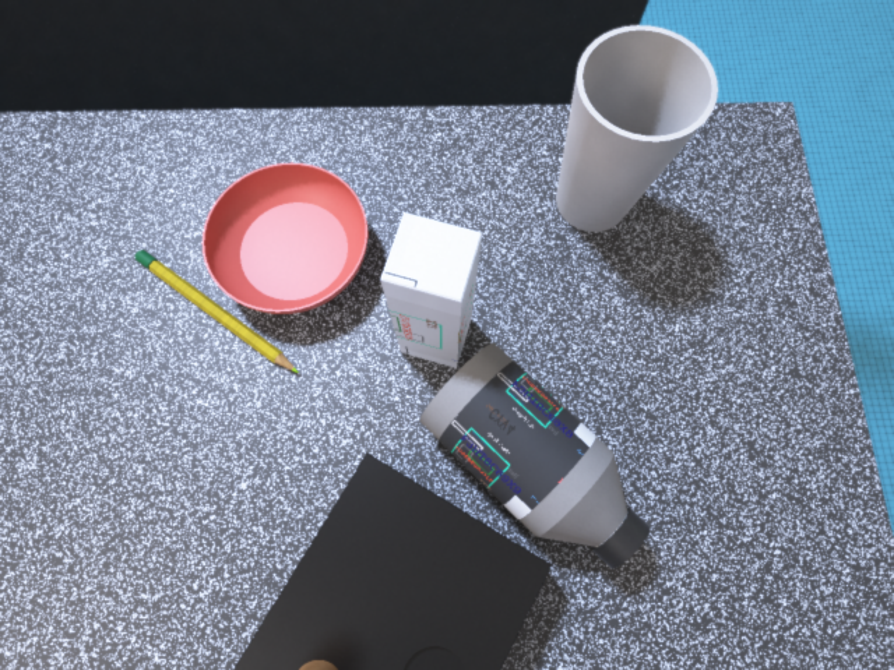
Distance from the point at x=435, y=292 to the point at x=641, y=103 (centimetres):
19
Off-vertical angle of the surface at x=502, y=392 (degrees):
77
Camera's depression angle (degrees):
73
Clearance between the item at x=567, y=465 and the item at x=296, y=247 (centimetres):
9
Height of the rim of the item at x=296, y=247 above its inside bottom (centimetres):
2
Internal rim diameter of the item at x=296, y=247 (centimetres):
10
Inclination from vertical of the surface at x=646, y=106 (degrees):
5
